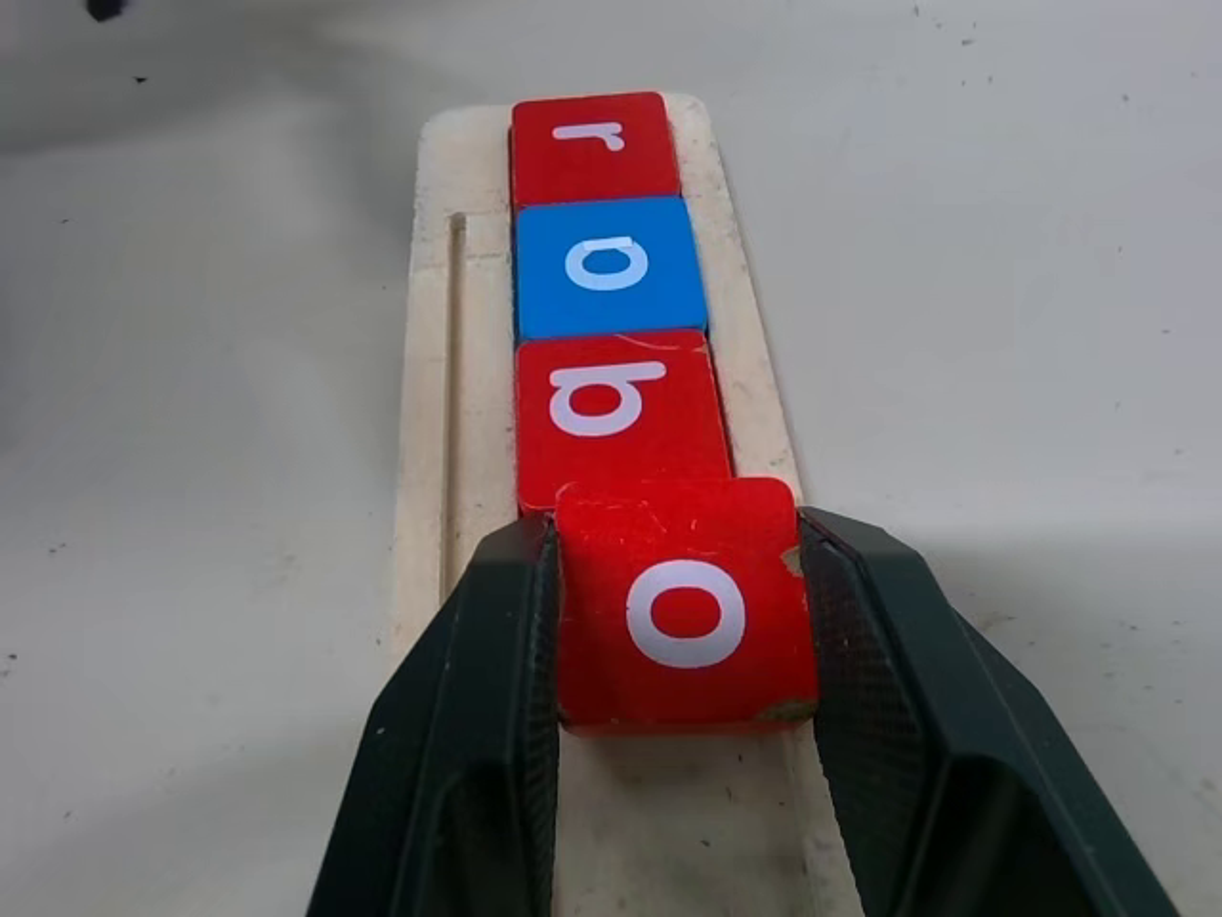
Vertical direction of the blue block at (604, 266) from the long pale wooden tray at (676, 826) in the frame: up
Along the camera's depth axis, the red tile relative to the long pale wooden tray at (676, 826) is farther.
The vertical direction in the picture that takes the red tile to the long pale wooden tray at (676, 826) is down.
